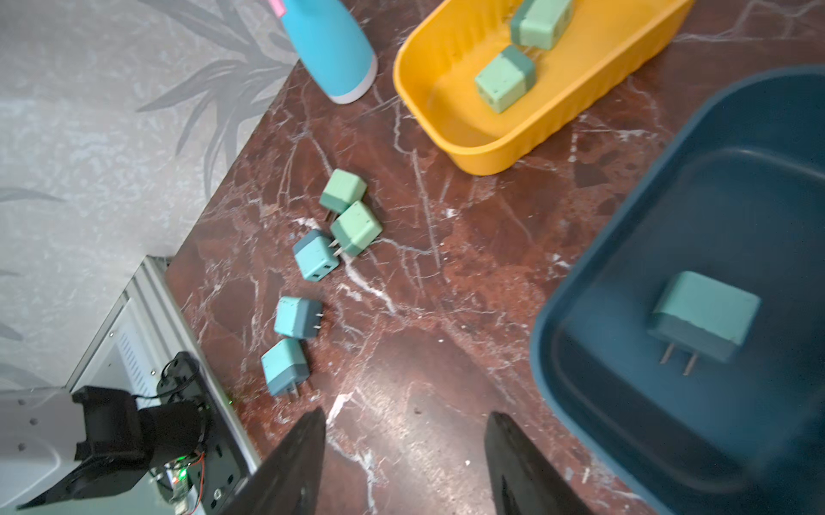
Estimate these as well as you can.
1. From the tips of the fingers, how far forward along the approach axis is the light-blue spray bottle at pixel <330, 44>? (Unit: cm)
33.8
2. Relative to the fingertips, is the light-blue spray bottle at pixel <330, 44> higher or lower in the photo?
higher
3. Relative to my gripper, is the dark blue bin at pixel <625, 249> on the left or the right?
right
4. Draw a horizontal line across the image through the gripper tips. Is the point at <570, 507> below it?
yes
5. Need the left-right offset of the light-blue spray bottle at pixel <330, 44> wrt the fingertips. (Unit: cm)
8.7 left
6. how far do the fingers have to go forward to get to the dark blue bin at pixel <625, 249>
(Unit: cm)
15.2
